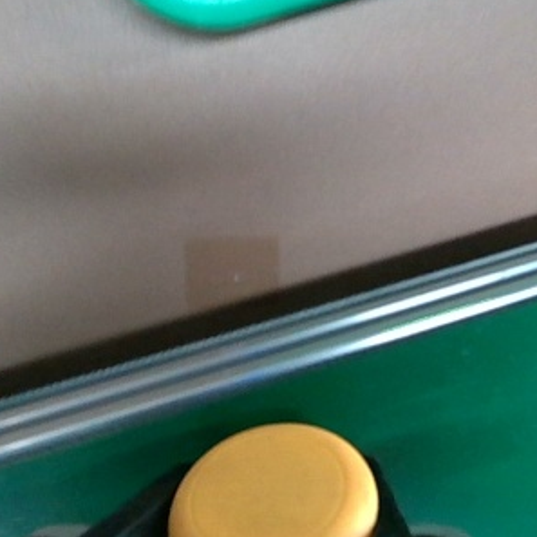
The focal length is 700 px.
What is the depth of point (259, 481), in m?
0.131
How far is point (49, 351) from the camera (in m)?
0.218
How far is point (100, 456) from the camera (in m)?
0.155
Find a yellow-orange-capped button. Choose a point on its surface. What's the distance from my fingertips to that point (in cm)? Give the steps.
Where the fingertips would meet: pixel (280, 494), depth: about 16.4 cm
Yellow-orange-capped button: pixel (275, 512), depth: about 12.4 cm
Forward = object depth - fingertip depth = 12.4 - 16.4 = -4.0 cm
Right of the fingertips: about 0.2 cm
Down from the fingertips: about -1.1 cm
Total distance = sqrt(forward^2 + right^2 + down^2) = sqrt((-4.0)^2 + 0.2^2 + (-1.1)^2) = 4.2 cm
